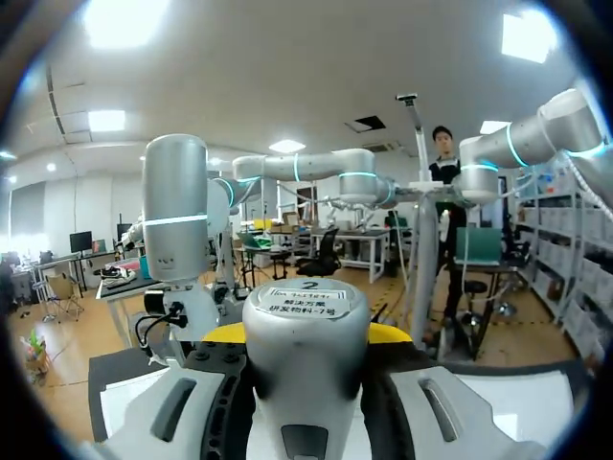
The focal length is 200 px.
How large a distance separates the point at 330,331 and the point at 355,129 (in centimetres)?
380.4

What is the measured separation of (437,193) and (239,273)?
269.8cm

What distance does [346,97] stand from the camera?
216.6cm

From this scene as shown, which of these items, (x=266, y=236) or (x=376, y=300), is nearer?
(x=376, y=300)

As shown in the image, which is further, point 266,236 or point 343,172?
point 266,236

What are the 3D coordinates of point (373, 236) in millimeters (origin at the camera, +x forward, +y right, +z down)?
(3056, 956, -20)

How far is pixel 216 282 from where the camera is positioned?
215.3 centimetres

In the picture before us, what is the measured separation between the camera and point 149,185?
0.183 metres

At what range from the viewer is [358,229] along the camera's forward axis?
11.510 feet

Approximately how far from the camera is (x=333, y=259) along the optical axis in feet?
8.312

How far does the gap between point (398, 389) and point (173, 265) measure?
25.1 centimetres

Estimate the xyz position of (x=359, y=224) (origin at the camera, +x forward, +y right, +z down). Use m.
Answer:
(3.469, 0.839, -0.223)

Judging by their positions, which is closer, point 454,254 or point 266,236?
point 454,254

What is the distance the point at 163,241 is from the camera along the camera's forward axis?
0.640 ft

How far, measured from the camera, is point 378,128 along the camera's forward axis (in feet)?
10.242

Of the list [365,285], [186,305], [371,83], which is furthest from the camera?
[365,285]

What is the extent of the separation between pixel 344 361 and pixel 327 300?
0.96 inches

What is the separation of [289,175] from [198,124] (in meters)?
2.898

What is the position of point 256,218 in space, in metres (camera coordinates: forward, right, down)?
(4.754, -1.333, -0.469)

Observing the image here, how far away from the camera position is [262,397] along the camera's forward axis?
6.7 centimetres

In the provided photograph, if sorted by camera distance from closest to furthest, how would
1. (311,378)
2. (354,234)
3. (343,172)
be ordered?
1. (311,378)
2. (343,172)
3. (354,234)

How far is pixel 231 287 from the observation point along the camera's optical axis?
2.111 metres

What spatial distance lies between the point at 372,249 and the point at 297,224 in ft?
6.366
